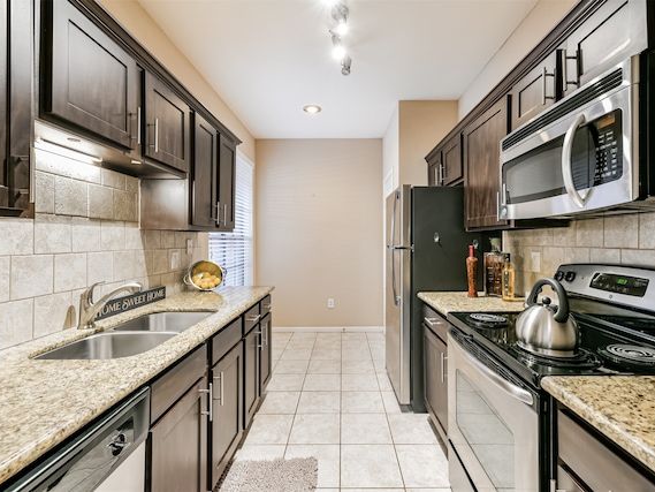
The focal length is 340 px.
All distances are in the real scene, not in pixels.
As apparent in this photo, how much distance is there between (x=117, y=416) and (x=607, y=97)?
5.66 ft

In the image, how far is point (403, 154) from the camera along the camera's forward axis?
3536 millimetres

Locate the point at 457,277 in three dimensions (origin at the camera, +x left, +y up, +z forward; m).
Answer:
(-0.98, -0.23, 2.51)

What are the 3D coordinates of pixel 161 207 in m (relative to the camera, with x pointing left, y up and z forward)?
(1.05, 0.24, 2.20)

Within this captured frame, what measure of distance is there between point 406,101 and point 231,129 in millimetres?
1970

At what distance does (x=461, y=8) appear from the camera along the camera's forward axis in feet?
6.90

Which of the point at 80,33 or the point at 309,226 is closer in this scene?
the point at 80,33

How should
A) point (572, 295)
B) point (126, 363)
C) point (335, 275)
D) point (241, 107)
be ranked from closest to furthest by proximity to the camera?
point (126, 363)
point (572, 295)
point (241, 107)
point (335, 275)

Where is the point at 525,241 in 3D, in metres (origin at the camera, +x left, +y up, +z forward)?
(-1.37, 0.03, 2.28)

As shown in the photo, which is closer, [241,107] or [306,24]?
[306,24]

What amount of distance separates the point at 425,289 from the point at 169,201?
6.18 ft

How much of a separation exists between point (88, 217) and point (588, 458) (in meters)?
2.15

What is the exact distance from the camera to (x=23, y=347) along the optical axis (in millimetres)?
1324

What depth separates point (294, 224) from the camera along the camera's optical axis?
15.8ft

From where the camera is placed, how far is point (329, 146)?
4807 millimetres

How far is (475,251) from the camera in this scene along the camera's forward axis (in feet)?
8.13

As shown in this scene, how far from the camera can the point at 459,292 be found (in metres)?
2.49

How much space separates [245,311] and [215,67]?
6.94 ft

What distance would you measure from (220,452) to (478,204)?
2.10 m

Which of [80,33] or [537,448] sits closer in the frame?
[537,448]

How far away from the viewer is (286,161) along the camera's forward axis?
15.9ft

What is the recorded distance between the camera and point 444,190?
8.33 ft

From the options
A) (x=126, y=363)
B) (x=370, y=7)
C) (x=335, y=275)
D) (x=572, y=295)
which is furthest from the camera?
(x=335, y=275)
